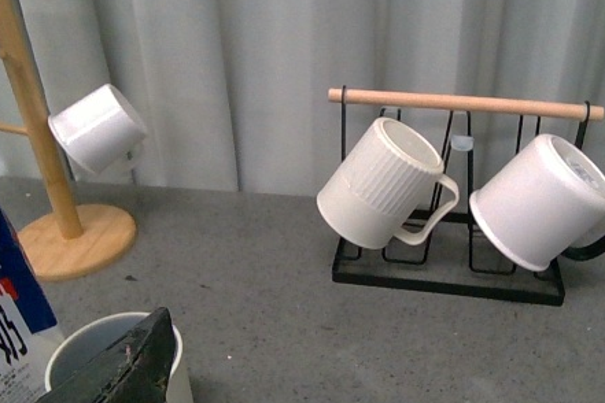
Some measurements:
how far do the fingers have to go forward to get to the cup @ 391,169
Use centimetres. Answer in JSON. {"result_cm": 33.3}
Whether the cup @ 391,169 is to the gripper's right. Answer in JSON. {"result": true}
